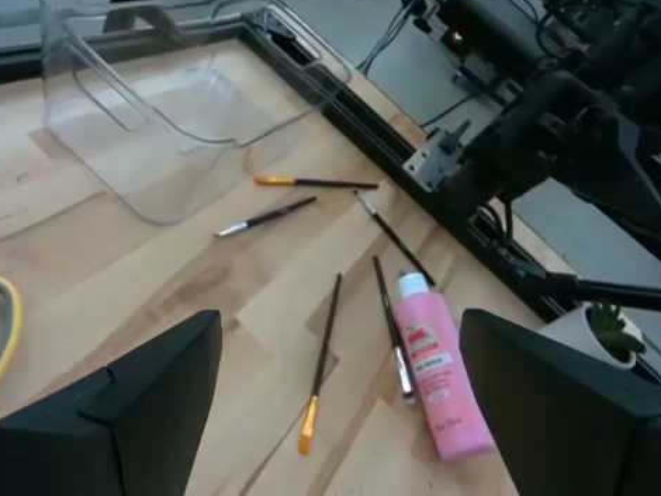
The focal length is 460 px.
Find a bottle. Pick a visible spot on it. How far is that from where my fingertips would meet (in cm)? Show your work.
Where the fingertips would meet: at (344, 327), depth ≈ 11.0 cm
Bottle: at (459, 430), depth ≈ 34.8 cm
Ahead = object depth − fingertip depth = 34.8 − 11.0 = 23.8 cm
Right of the fingertips ≈ 11.1 cm
Down from the fingertips ≈ 12.2 cm
Straight-line distance = √(ahead² + right² + down²) = √(23.8² + 11.1² + 12.2²) = 29.0 cm
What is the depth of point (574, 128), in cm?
32.8
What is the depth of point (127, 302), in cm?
31.6
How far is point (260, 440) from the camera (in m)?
0.305
